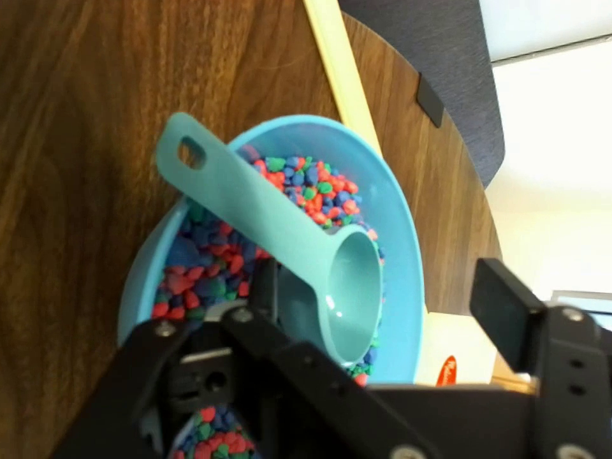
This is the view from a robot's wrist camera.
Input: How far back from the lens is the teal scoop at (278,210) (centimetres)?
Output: approx. 16.8 centimetres
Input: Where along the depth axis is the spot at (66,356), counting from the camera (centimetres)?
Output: approx. 17.3 centimetres
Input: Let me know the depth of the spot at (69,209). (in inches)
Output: approx. 6.9 inches
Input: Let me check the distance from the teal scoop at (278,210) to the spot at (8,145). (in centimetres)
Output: approx. 9.6 centimetres
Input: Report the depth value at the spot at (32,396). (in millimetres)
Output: approx. 163 millimetres
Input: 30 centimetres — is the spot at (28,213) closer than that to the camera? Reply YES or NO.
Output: YES
